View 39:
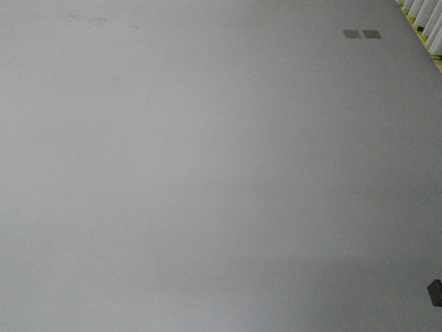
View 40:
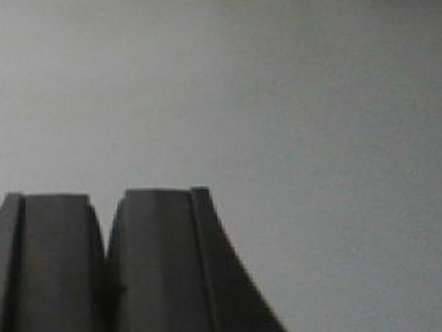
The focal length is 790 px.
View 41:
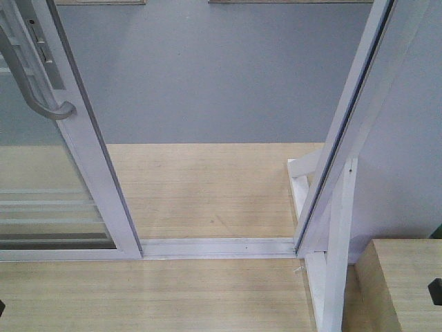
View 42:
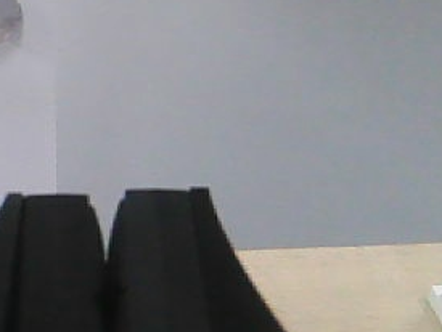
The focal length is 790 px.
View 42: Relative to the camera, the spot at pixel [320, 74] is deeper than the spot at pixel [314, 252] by 0.56 m.
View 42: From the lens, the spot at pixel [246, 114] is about 1.81 m away.
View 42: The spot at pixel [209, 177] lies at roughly 1.61 m from the camera.
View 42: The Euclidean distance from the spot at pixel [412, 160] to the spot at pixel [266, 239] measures 0.42 m.
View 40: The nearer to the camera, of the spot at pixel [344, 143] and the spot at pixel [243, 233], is the spot at pixel [243, 233].
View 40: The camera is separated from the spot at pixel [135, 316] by 0.10 m.
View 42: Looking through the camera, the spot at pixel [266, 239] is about 1.47 m away.
